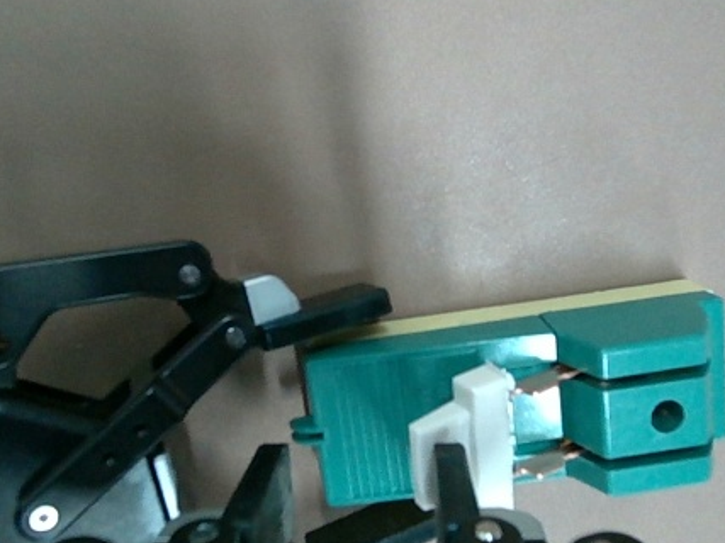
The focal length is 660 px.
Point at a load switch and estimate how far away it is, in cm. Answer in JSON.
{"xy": [630, 353], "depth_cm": 16.4}
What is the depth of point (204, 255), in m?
0.165
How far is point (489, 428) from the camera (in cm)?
16.5
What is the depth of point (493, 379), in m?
0.169
